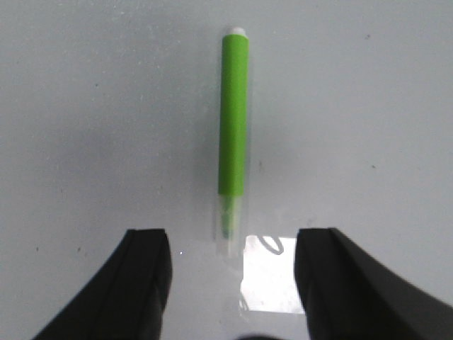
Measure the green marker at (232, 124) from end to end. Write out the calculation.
Real size ≈ 14.2 cm
Edge pixels: (230, 253), (235, 28)
Apparent size = √((235 - 230)² + (253 - 28)²) = 225 px
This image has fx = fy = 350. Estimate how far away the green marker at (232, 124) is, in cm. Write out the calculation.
Distance = focal length × real size / apparent size = 350 × 14.2 / 225 = 22.1 cm
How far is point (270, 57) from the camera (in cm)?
22.1
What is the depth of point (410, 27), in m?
0.223
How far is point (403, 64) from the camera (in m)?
0.223
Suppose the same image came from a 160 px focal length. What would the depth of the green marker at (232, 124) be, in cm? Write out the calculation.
Distance = focal length × real size / apparent size = 160 × 14.2 / 225 = 10.1 cm
